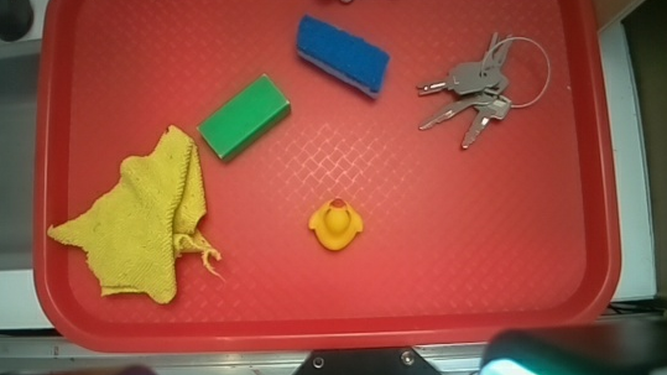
**Question:** Is a green rectangular block visible?
**Answer:** yes

**Question:** Point to a red plastic tray, then give the depth in m.
**Answer:** [453, 277], 0.278 metres

**Question:** Locate the blue sponge and estimate the distance from the camera (m).
**Answer:** [343, 55], 0.274 metres

**Question:** Where in the image do you see a mustard-yellow terry cloth, and how far from the camera (in m)?
**Answer:** [137, 223], 0.255 metres

